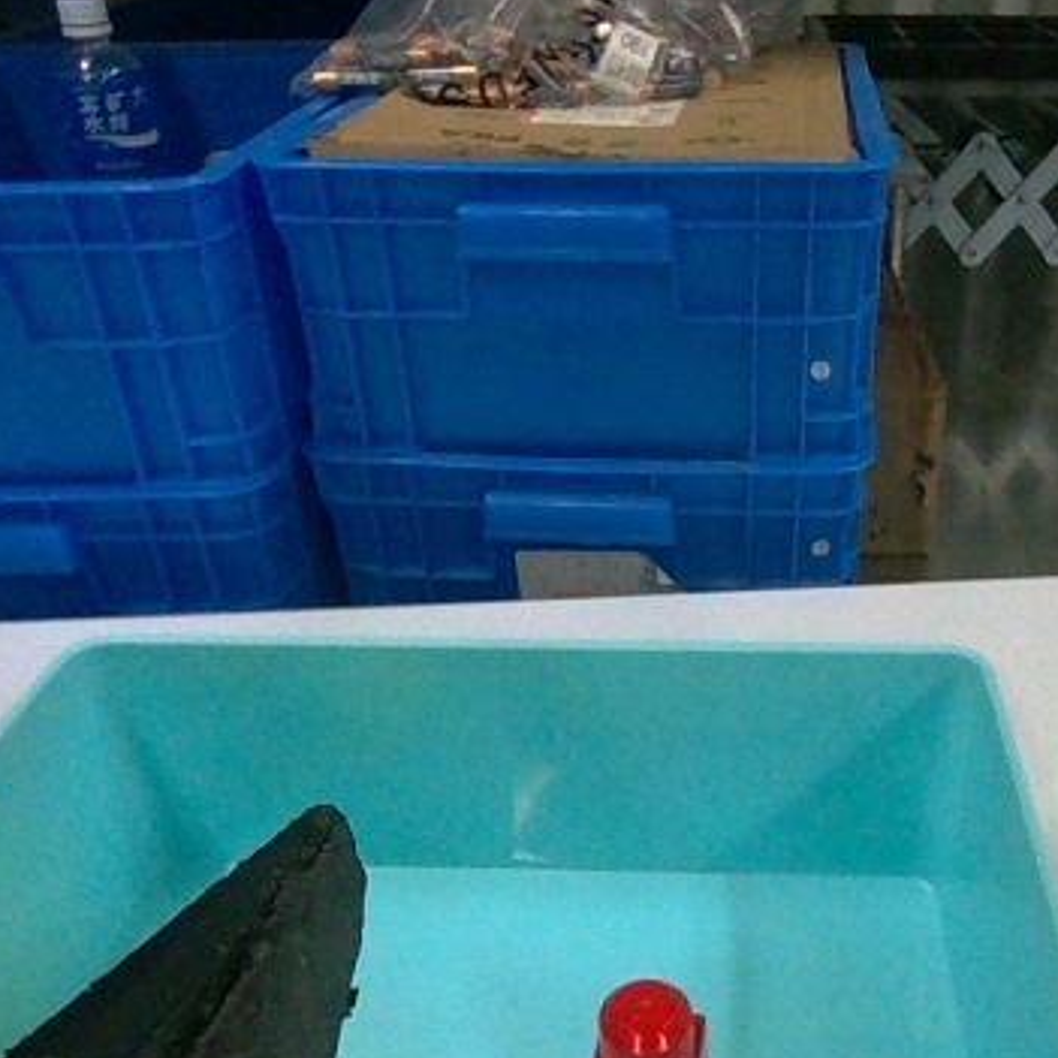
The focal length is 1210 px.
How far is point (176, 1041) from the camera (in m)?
0.071
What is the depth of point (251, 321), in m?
0.615
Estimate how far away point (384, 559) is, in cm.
69.7
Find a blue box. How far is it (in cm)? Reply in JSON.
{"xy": [501, 308], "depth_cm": 61.5}
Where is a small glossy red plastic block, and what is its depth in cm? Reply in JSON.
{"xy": [649, 1056], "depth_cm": 32.4}
